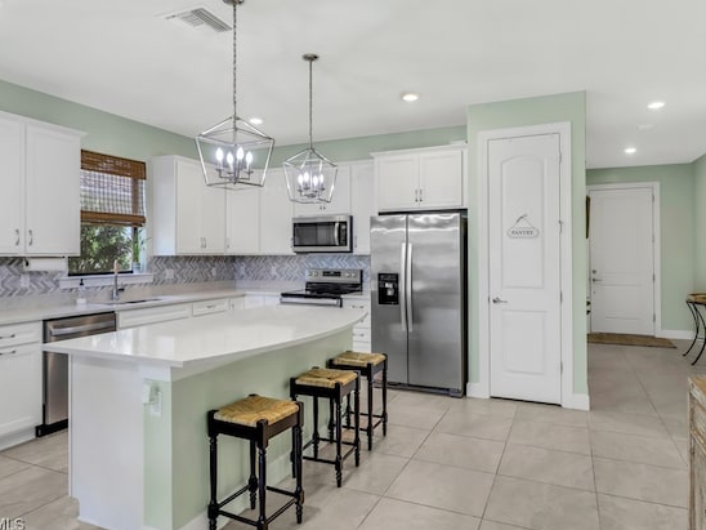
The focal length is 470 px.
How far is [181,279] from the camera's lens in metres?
5.63

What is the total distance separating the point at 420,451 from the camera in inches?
127

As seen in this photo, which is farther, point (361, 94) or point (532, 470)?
point (361, 94)

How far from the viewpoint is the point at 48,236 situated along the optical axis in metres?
3.83

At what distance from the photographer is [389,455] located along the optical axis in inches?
125

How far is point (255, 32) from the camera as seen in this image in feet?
9.76

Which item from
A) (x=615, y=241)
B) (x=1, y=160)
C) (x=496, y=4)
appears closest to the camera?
(x=496, y=4)

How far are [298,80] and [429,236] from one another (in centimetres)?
184

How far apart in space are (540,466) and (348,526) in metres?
1.39

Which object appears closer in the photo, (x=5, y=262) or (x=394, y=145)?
(x=5, y=262)

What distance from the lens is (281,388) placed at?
2.85 m

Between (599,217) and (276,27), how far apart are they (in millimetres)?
6541

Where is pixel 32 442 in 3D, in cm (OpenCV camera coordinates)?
(-234, 130, 341)

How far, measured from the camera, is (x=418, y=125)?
5.17 meters

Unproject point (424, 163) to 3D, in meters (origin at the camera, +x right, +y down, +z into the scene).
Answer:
(0.73, -1.04, 4.81)

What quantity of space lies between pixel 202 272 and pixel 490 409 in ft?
12.5

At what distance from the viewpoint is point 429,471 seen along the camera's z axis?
294cm

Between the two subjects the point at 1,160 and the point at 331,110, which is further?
the point at 331,110

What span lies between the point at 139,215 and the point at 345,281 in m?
2.43

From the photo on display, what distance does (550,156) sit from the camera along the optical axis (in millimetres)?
4137

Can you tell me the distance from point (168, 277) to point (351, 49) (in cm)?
347

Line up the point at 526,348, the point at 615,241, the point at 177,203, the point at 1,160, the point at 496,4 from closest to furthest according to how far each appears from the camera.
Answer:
1. the point at 496,4
2. the point at 1,160
3. the point at 526,348
4. the point at 177,203
5. the point at 615,241

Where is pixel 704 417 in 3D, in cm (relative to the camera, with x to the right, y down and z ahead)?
(125, 54, 169)
